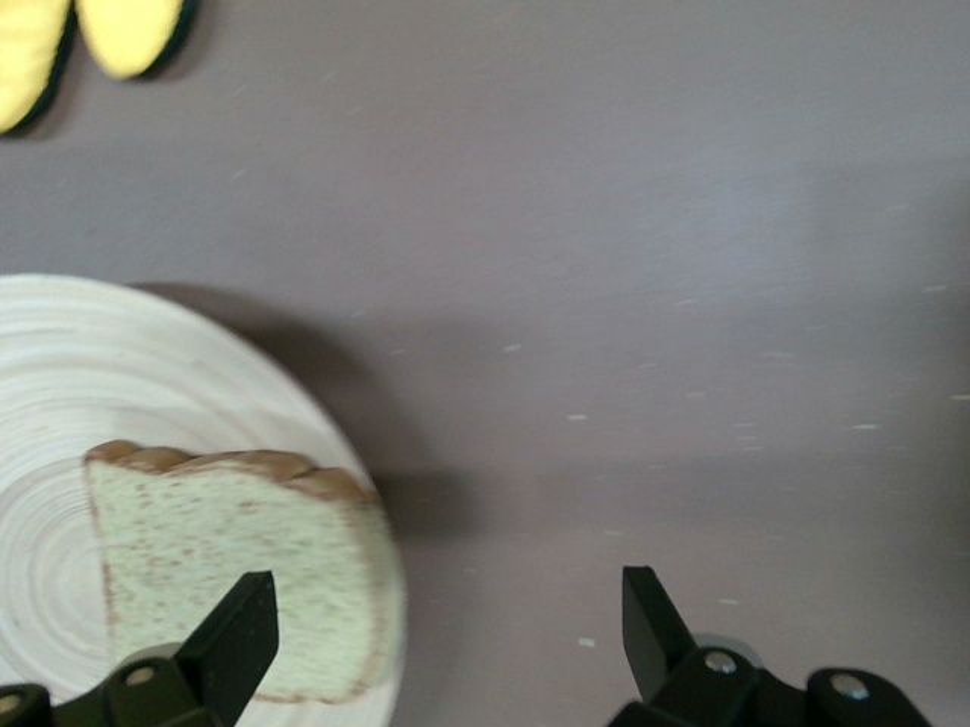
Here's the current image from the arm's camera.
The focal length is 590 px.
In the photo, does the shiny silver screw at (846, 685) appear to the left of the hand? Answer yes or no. no
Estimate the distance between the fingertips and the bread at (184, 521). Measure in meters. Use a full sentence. From the fingertips, the distance to the bread at (184, 521) comes to 0.149 meters.
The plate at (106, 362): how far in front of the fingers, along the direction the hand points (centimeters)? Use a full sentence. In the gripper's forward direction, the gap from the tips to the plate at (106, 362) measures 9.8 centimeters.
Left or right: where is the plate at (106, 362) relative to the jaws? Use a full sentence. For alignment with the plate at (106, 362), the direction of travel is left.
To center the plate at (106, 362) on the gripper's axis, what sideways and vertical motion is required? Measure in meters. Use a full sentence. The in-plane displacement from the gripper axis to the plate at (106, 362) amounts to 0.155 meters left and 0.050 meters up.
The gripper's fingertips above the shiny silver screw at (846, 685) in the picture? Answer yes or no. Yes.
